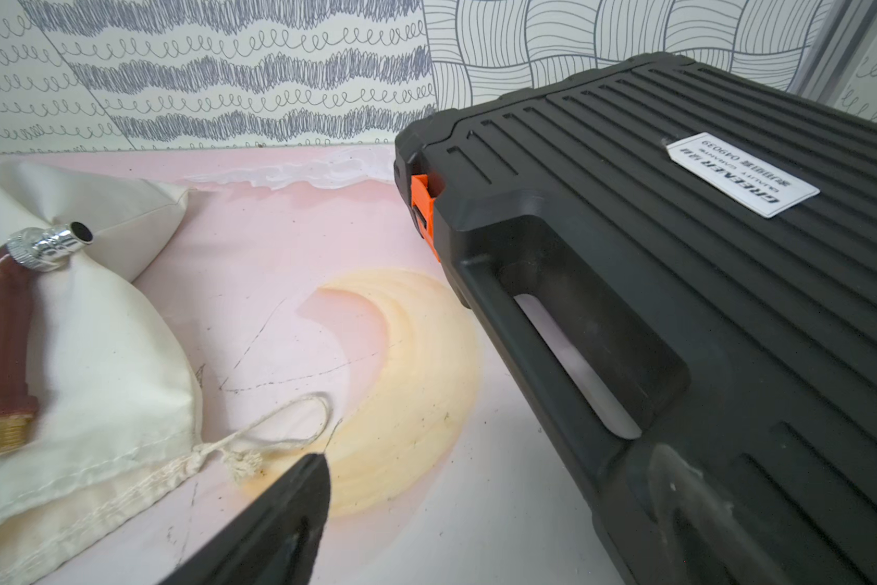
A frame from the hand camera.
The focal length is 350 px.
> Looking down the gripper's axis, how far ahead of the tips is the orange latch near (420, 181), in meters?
0.159 meters
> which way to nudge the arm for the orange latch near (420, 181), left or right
left
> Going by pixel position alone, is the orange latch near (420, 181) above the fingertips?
yes
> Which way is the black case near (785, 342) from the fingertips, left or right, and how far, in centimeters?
10.4 centimeters to the right
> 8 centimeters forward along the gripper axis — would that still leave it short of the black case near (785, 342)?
no
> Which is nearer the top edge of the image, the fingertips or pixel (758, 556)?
the fingertips
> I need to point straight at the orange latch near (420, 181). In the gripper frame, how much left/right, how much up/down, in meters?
0.044 meters to the left, 0.036 meters up
